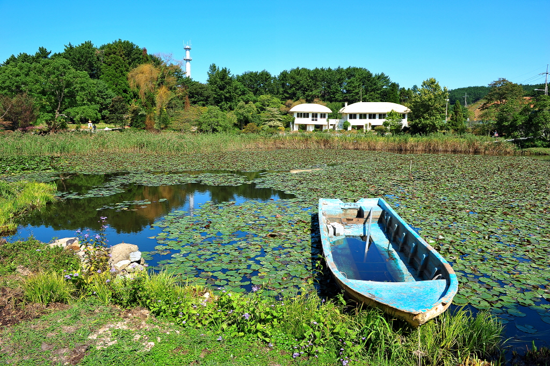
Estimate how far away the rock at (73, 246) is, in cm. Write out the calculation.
Opposite edges: (64, 247), (79, 249)
Real size: about 25.7 cm
Size in the image = sqrt((79 - 64)^2 + (249 - 247)^2) = 15 px
Focal length: about 350 px
Distance from the camera = focal length * real size / size in the image = 350 * 25.7 / 15 = 599.7 cm
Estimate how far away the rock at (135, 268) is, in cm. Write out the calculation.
Opposite edges: (124, 269), (144, 266)
Real size: about 29.7 cm
Size in the image = sqrt((144 - 124)^2 + (269 - 266)^2) = 20 px
Distance from the camera = focal length * real size / size in the image = 350 * 29.7 / 20 = 519.8 cm
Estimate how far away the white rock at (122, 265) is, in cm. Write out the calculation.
Opposite edges: (115, 268), (129, 260)
Real size: about 25.4 cm
Size in the image = sqrt((129 - 115)^2 + (268 - 260)^2) = 16 px
Distance from the camera = focal length * real size / size in the image = 350 * 25.4 / 16 = 555.6 cm
